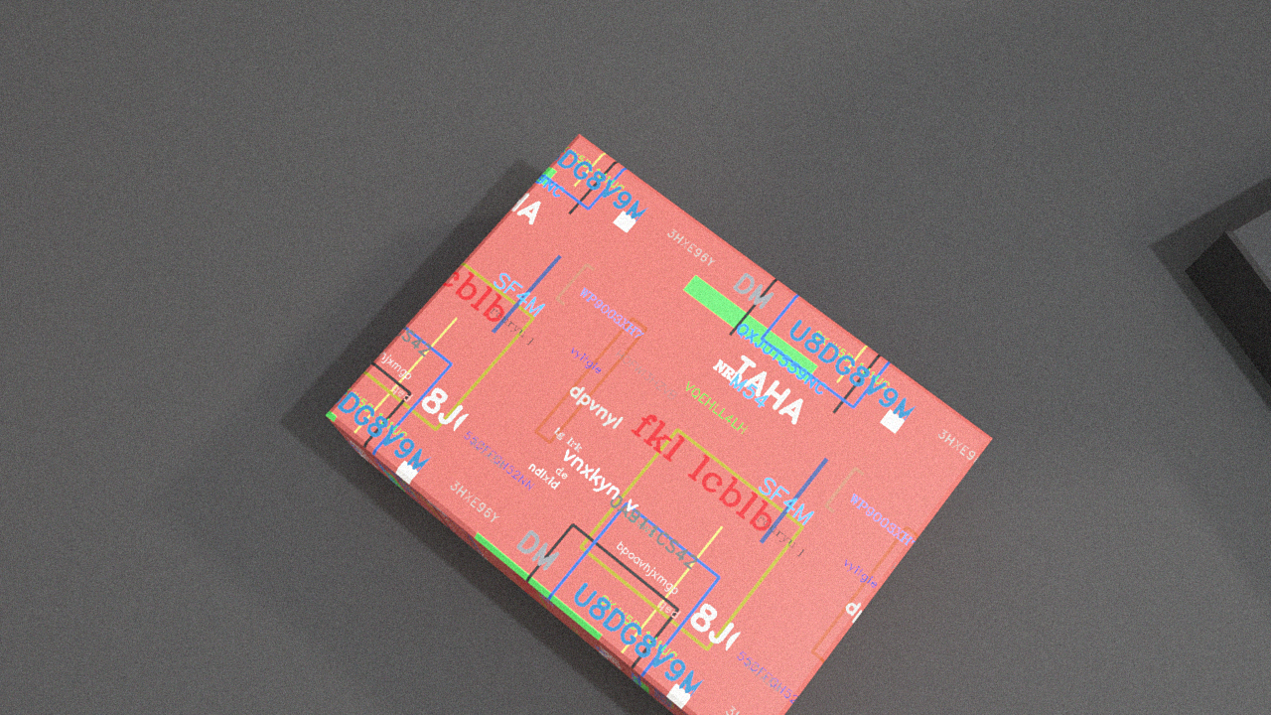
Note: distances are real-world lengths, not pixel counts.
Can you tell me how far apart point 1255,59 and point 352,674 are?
0.693ft

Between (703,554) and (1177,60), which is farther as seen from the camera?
(1177,60)

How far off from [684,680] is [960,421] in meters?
0.06

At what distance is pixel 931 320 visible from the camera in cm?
26.4

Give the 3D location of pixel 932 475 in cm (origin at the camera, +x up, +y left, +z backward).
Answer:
(-1.9, -4.8, -22.6)

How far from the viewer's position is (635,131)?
0.28 m

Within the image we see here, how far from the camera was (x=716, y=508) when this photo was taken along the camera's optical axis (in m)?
0.23

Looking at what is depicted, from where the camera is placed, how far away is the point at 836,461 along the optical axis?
227 mm

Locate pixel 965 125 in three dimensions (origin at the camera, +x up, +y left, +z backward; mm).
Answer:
(46, -65, -276)

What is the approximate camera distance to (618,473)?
0.23 metres

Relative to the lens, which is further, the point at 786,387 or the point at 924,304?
the point at 924,304

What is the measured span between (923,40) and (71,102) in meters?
0.17

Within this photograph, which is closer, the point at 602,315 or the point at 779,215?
the point at 602,315

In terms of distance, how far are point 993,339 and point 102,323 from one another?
16.8 centimetres

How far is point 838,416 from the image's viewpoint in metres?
0.23

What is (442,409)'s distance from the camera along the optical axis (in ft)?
0.76

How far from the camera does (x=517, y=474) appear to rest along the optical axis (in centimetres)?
22.7
